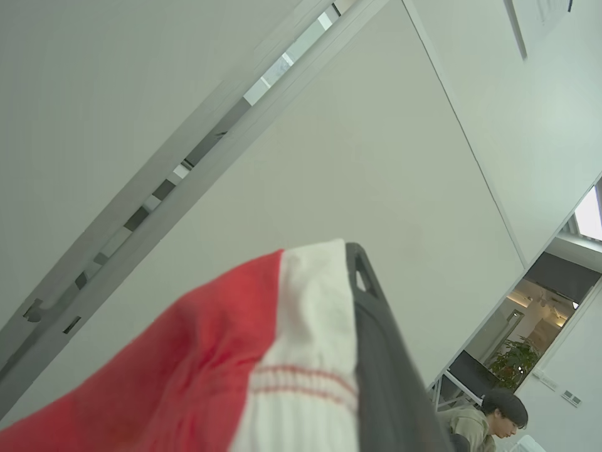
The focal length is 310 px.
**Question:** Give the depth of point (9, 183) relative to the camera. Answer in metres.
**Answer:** 0.430 m

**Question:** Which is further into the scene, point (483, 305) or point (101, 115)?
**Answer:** point (483, 305)

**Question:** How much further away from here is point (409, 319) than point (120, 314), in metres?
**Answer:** 0.297 m

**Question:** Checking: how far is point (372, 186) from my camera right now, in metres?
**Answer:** 0.649 m

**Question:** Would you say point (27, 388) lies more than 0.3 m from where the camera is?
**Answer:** yes

